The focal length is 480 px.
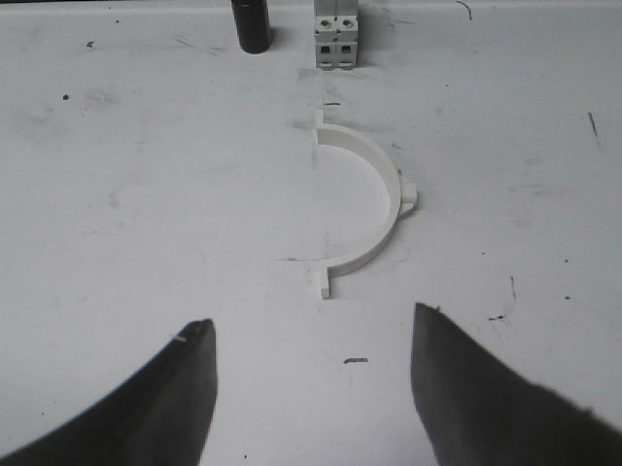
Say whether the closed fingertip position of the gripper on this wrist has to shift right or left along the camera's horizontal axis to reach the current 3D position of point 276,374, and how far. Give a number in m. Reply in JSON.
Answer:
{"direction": "left", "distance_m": 0.023}

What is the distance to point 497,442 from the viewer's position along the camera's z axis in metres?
0.070

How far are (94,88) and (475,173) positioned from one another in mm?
333

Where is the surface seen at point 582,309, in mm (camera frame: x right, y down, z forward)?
(181, 58, 319)

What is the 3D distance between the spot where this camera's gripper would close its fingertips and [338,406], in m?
0.200

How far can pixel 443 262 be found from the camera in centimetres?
33.9

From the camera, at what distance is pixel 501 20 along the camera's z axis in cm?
44.4

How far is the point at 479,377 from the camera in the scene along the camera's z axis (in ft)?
0.271

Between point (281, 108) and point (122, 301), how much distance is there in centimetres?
20.0

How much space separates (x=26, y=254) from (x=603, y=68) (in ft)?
1.603

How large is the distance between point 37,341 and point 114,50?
269 millimetres

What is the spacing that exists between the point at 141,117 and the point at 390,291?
254 millimetres

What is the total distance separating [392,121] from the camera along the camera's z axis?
397 mm

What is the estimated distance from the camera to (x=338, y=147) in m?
0.389

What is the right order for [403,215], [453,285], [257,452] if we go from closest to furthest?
[257,452] < [453,285] < [403,215]

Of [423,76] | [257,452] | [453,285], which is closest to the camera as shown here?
[257,452]

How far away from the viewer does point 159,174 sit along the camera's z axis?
0.383 m

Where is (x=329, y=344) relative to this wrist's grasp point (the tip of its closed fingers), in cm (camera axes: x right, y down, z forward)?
(1.1, 4.9, 19.9)

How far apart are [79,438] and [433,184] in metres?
0.332

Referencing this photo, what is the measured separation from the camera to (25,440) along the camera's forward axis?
297mm

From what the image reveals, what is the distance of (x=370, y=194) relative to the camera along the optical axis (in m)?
0.367

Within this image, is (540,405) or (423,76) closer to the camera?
(540,405)

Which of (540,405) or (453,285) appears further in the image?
(453,285)

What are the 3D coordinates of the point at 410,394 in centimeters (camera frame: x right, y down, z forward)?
(6.4, 10.8, 29.9)

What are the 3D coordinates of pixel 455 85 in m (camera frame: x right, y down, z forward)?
(0.126, -0.116, 0.411)

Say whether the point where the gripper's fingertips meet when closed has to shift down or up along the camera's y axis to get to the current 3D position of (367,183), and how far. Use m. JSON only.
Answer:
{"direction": "up", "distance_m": 0.062}

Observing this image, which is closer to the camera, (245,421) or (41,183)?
(245,421)
